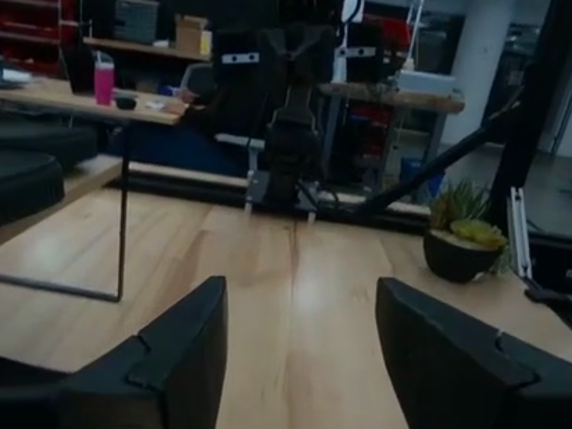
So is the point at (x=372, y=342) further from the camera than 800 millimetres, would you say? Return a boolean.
false
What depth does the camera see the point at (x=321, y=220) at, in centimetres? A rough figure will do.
80 centimetres, roughly.
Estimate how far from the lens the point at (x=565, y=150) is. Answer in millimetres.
Somewhere near 5107 millimetres.
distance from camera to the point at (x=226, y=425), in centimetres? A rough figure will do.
Looks like 32 centimetres.
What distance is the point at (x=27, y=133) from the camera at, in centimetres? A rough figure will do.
Looks like 32 centimetres.
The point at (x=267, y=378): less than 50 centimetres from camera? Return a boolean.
true
